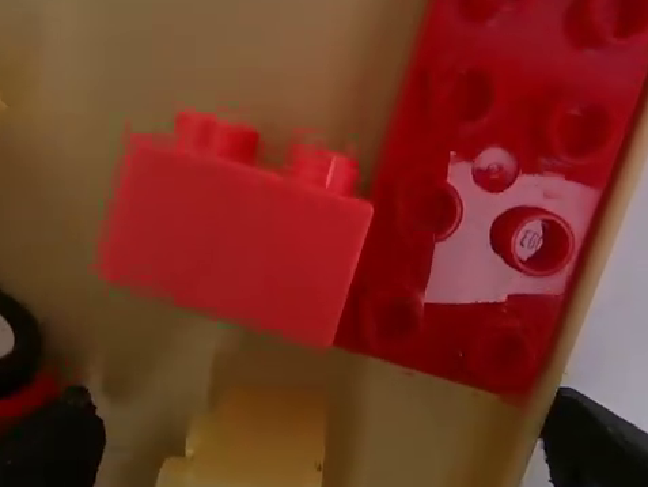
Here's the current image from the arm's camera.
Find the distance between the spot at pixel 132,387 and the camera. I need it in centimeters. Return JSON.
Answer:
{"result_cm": 10.4}
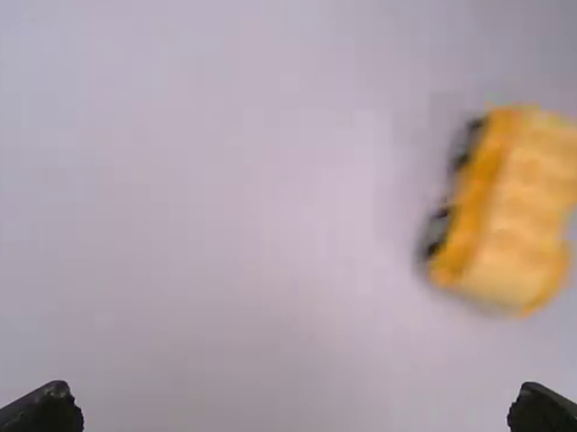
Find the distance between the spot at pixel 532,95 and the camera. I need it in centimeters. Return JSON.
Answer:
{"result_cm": 24.2}
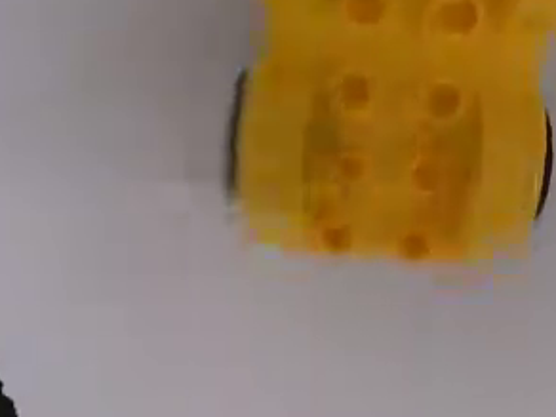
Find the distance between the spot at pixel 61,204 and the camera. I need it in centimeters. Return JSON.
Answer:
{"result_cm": 18.7}
